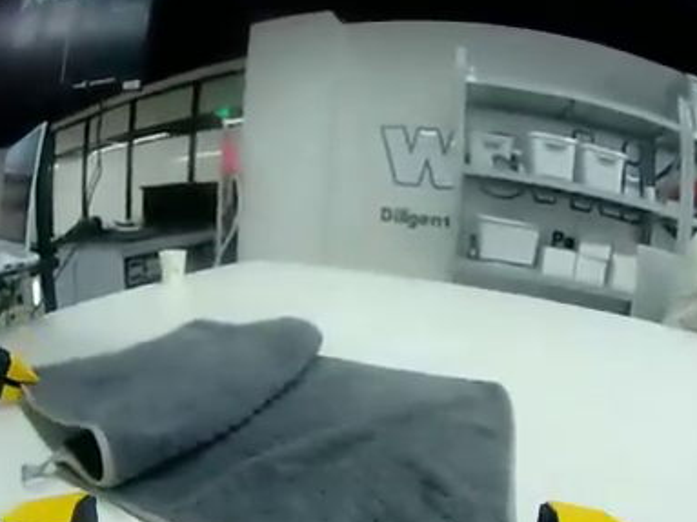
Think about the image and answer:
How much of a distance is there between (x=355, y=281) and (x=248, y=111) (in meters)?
2.398

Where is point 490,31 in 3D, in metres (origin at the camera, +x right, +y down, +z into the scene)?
(1.148, -1.855, 2.513)

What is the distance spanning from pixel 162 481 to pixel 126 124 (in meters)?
4.990

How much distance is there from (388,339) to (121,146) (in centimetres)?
481.2

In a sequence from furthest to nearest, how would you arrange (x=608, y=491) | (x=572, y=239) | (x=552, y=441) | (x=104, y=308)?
(x=572, y=239), (x=104, y=308), (x=552, y=441), (x=608, y=491)

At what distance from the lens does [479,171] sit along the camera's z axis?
82.10 inches

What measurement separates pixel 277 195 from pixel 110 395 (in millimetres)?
2748

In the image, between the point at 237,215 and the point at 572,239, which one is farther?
the point at 237,215

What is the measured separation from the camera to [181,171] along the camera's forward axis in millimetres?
3857

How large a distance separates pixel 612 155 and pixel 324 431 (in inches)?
91.89

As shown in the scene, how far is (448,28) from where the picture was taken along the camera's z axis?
259.9 centimetres

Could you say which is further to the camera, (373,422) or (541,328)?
(541,328)

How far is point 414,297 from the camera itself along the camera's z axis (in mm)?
934

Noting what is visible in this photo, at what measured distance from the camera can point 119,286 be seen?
6.833 ft

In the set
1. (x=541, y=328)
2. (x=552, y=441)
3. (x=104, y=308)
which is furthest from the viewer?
(x=541, y=328)

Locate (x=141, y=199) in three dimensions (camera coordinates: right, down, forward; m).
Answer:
(-2.412, -0.826, 4.072)

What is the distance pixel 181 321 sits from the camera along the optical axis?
0.616 meters

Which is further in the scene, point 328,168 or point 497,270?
point 328,168

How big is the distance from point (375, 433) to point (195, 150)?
404.7 centimetres

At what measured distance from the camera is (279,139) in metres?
2.916

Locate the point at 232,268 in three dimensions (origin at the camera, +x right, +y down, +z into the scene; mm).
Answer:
(-367, 18, 1184)

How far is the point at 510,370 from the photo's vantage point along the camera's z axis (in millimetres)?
512

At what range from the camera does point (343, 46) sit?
2.776 metres
